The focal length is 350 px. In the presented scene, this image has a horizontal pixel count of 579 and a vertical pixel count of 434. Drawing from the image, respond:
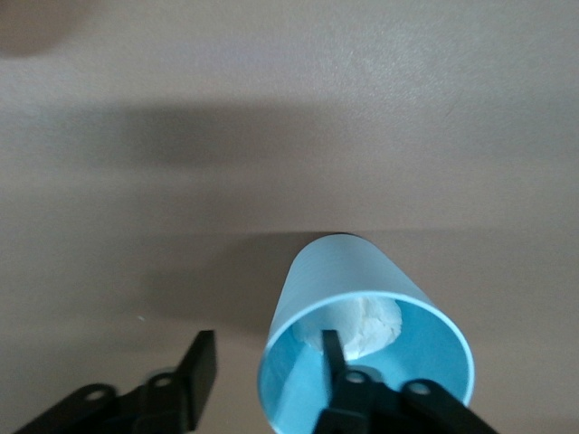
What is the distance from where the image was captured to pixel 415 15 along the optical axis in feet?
0.513

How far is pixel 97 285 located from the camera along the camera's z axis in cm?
20.1

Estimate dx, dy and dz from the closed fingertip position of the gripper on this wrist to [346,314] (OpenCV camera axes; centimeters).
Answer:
(3.8, -1.2, 1.1)

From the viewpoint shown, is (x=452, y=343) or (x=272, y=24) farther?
(x=272, y=24)

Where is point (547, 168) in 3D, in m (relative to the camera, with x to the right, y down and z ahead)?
(0.131, -0.025, 0.177)

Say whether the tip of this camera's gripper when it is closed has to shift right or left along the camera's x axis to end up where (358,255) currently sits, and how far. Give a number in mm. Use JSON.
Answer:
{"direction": "right", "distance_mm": 41}

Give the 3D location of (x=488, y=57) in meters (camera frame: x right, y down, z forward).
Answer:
(0.091, -0.075, 0.161)

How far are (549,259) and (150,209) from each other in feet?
0.723

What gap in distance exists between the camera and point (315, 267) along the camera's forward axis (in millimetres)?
150

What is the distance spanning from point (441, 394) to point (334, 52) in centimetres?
14.4

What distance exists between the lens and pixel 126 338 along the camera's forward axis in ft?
0.697

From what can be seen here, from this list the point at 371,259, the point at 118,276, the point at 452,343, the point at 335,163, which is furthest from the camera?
the point at 118,276

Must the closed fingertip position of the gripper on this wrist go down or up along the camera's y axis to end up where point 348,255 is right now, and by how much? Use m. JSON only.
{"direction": "up", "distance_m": 0.043}

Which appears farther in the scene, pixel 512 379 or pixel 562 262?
pixel 512 379

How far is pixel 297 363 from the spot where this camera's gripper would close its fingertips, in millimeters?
17

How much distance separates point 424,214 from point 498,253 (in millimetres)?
49

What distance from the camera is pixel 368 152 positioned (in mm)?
176

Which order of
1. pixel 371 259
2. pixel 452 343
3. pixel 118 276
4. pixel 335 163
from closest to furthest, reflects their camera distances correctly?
pixel 452 343
pixel 371 259
pixel 335 163
pixel 118 276

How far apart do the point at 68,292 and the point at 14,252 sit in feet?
0.119

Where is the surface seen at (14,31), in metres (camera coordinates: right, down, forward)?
(-0.128, -0.086, 0.161)

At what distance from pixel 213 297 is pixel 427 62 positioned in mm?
166

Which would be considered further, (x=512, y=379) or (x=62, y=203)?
(x=512, y=379)

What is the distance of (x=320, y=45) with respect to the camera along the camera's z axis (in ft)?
0.528

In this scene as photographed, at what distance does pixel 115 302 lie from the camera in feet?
0.671

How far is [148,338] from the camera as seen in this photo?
212mm

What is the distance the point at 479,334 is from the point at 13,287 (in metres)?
0.277

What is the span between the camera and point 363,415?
0.089 metres
